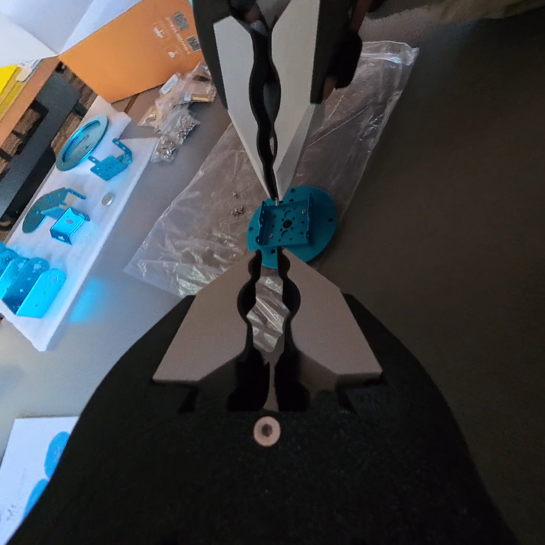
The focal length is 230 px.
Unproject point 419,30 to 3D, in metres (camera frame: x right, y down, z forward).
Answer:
(0.135, -0.224, 0.211)

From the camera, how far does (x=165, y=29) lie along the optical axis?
30.4 centimetres

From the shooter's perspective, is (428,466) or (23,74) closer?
(428,466)

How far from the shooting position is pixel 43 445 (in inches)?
8.65

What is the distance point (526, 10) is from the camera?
0.18m

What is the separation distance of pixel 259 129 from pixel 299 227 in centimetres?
7.4

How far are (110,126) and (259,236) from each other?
14.74 inches

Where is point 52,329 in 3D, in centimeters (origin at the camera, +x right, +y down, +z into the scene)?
(-26.3, 6.9, 27.3)

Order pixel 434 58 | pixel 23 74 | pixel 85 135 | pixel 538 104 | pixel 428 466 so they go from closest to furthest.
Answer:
1. pixel 428 466
2. pixel 538 104
3. pixel 434 58
4. pixel 85 135
5. pixel 23 74

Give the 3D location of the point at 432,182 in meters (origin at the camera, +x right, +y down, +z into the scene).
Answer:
(0.113, -0.064, 0.162)

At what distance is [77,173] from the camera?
381mm

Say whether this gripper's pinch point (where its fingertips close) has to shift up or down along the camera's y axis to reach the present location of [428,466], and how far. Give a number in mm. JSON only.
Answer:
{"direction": "down", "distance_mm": 52}

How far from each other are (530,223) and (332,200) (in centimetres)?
11.8

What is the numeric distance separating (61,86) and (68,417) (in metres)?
1.27

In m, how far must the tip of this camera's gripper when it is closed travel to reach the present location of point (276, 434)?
0.11

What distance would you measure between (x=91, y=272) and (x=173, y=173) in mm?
163

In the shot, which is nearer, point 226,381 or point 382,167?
point 226,381

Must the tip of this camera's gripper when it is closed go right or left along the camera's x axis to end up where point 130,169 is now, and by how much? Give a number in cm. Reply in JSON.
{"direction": "left", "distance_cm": 20.5}

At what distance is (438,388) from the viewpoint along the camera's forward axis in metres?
0.12

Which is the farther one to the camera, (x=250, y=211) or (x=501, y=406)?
(x=250, y=211)

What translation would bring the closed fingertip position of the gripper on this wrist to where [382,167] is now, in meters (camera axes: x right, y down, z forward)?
(0.087, -0.069, 0.028)

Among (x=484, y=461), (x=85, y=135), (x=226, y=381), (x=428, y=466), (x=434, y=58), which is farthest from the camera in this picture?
(x=85, y=135)

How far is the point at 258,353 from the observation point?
170 mm

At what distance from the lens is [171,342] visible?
7.5 centimetres

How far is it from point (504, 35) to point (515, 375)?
25.0 cm

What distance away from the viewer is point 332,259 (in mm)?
172

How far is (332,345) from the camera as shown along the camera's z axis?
0.07 metres
